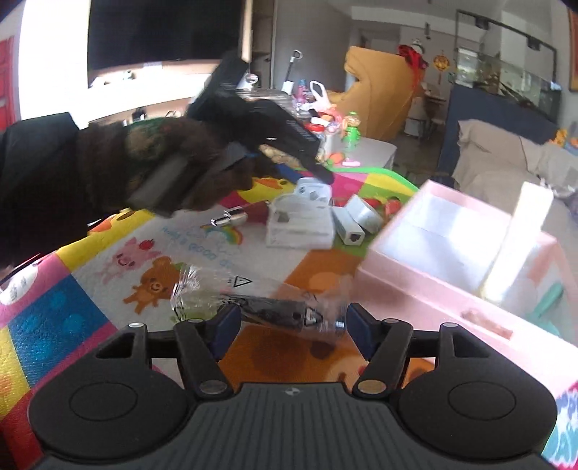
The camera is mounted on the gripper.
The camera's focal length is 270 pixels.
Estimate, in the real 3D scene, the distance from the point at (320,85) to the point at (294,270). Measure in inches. 45.2
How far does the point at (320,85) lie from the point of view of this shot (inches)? 43.3
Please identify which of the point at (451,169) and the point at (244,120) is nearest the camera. point at (244,120)
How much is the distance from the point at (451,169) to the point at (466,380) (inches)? 87.5
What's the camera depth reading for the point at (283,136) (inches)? 9.7
